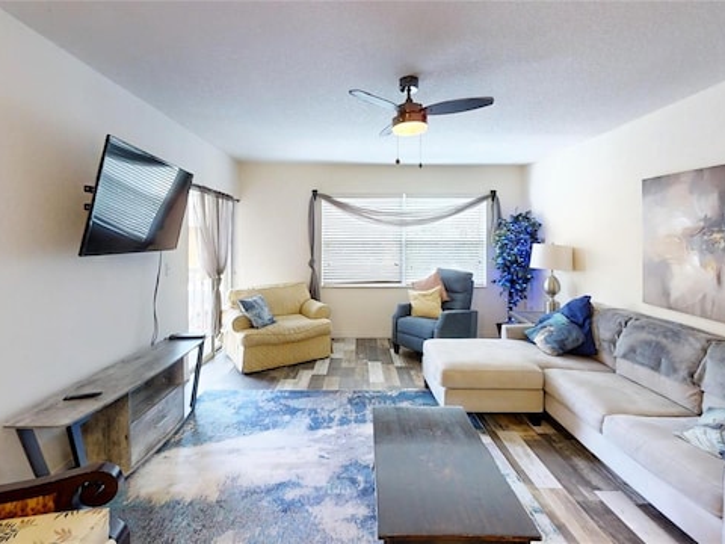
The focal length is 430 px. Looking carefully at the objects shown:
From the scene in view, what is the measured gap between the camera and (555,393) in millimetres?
3242

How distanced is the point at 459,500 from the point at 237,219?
205 inches

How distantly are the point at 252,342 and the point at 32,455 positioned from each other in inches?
104

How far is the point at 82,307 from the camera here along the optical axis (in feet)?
8.67

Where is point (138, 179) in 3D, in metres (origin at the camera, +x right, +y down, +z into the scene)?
(-1.37, -0.57, 2.64)

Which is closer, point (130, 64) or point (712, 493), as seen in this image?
point (712, 493)

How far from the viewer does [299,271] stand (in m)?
6.30

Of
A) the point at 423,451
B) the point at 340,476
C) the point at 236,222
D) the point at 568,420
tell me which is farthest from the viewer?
the point at 236,222

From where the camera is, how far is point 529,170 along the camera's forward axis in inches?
243

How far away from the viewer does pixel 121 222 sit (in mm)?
2594

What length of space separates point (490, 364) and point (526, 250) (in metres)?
2.71

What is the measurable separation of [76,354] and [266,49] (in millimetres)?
2103

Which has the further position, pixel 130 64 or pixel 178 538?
pixel 130 64

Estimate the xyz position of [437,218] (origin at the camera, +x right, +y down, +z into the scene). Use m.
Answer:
(1.08, -0.78, 6.31)

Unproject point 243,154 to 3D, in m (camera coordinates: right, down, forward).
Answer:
(-1.50, -1.48, 5.48)

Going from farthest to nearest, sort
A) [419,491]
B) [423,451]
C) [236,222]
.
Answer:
[236,222], [423,451], [419,491]

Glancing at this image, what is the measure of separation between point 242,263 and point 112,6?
4.42m

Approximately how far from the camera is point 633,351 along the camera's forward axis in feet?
10.3

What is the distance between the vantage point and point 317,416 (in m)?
3.53

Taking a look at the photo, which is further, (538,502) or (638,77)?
(638,77)

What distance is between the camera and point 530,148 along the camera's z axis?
505 centimetres

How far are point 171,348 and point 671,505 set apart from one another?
3.27m

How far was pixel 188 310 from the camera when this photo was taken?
14.5ft
